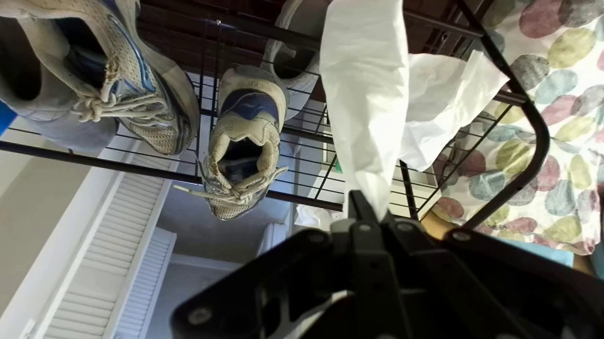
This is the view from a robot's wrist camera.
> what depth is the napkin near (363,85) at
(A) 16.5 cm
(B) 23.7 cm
A
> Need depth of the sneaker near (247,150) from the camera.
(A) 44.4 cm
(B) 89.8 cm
A
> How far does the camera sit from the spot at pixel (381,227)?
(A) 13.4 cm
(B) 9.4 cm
A
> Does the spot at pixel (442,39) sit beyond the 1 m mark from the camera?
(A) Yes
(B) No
B
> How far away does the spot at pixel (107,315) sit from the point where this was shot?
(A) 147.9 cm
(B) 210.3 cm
A
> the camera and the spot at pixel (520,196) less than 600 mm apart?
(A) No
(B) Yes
A
